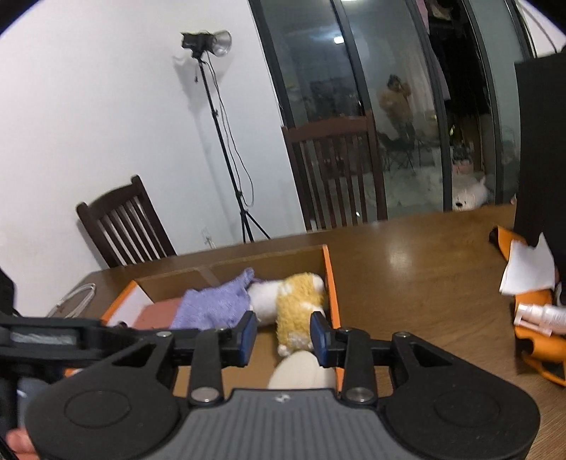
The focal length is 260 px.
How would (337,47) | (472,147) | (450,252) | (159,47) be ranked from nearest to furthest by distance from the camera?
(450,252) → (159,47) → (337,47) → (472,147)

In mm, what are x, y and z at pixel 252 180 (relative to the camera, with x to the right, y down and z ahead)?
(-224, -541, 1825)

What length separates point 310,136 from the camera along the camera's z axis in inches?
40.32

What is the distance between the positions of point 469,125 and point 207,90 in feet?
7.32

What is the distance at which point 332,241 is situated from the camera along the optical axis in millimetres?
499

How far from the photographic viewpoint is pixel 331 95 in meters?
1.59

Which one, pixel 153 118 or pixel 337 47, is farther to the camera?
pixel 337 47

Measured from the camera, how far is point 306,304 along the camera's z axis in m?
0.28

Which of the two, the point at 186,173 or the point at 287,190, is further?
the point at 287,190

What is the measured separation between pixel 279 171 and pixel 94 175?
1254mm

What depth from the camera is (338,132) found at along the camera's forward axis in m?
0.99

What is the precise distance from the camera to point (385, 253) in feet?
1.37

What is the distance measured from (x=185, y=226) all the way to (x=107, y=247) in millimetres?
693

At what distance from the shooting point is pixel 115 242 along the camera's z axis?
81.8cm

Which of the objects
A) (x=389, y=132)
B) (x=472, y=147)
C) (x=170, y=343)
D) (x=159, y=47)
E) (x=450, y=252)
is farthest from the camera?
(x=472, y=147)

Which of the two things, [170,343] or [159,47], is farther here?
[159,47]

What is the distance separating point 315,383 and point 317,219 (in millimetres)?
1119

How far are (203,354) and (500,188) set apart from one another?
2574 mm

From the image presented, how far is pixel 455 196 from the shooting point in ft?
6.13

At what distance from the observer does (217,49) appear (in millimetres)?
1184

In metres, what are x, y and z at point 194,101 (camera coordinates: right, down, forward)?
(-0.633, -1.099, 1.558)

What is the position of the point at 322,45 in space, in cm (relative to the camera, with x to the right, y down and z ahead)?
(27.6, -148.4, 140.2)

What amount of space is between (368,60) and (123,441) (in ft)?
6.81
